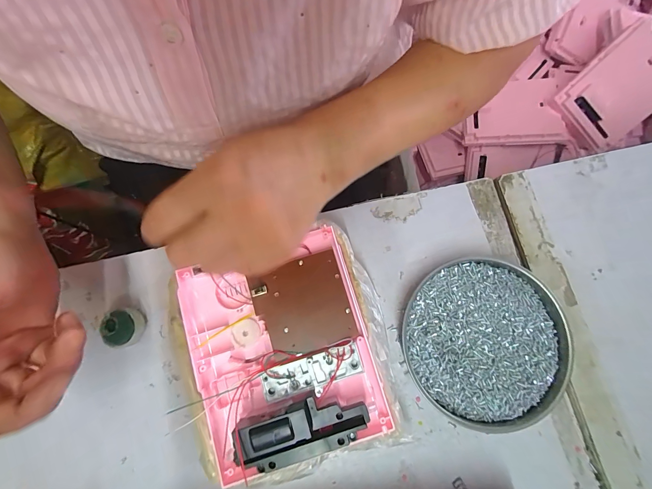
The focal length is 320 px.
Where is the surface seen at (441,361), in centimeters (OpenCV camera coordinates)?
(10.0, 10.0, 27.3)

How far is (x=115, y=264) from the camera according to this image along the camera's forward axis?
0.295m

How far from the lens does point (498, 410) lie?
25.7 cm

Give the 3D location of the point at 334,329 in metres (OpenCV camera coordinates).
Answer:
(0.007, 0.067, 0.250)

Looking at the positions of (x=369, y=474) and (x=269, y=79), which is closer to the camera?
(x=269, y=79)

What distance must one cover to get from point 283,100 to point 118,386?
27.6cm

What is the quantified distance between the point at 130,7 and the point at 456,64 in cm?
21.7

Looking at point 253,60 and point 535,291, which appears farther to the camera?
point 535,291

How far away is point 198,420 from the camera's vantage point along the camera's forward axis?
23.3 cm

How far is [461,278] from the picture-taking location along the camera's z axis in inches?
11.04

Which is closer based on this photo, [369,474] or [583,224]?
[369,474]

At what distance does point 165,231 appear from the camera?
0.174 metres

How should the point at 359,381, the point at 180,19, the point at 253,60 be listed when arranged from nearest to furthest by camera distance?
1. the point at 180,19
2. the point at 253,60
3. the point at 359,381

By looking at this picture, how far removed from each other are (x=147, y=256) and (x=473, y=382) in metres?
0.308

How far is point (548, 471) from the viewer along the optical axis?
0.261 metres

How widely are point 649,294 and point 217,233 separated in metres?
0.363

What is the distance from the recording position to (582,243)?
29.4 centimetres

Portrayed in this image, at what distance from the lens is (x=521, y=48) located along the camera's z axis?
25.5 centimetres

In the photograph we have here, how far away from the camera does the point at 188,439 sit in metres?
0.267

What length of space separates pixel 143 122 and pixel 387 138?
165mm

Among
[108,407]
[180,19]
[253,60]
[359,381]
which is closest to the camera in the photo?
[180,19]

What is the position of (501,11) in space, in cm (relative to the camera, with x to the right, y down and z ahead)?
(12.4, -16.5, 22.6)

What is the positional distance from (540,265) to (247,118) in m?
0.282
